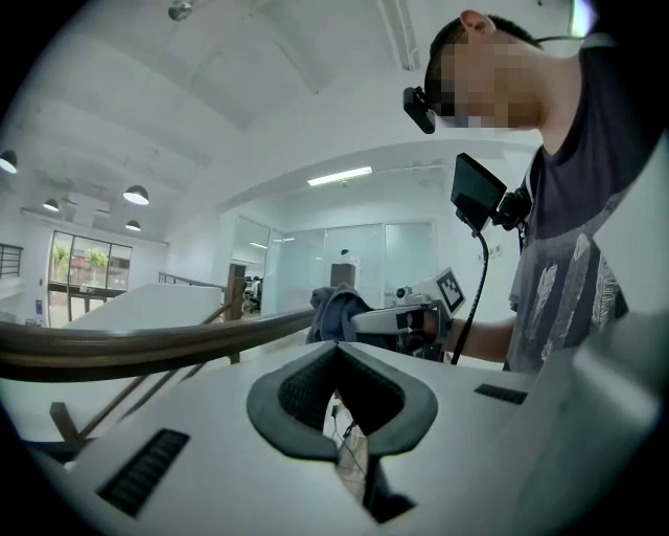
Input: what is distance of pixel (240, 285) to the camera
Give it in inches.
Output: around 66.2 inches
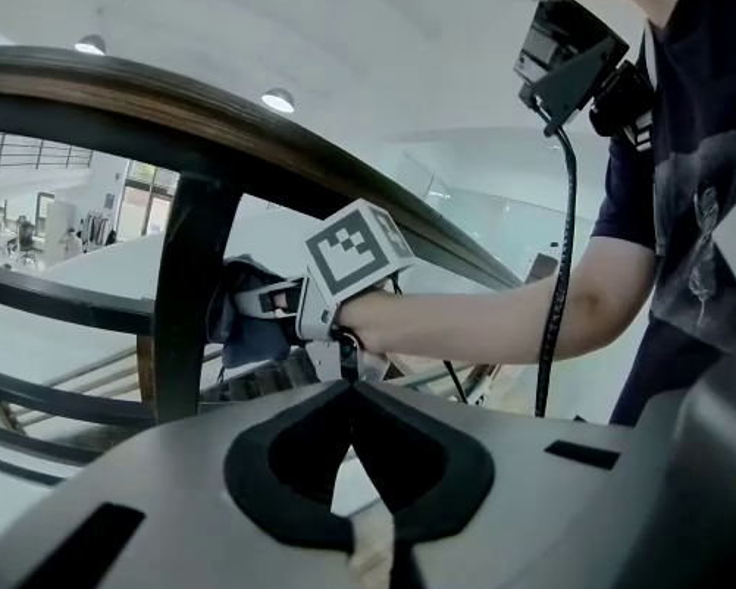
Input: what is distance of pixel (272, 306) to the camera
Give it in inches.
Output: around 8.4 inches
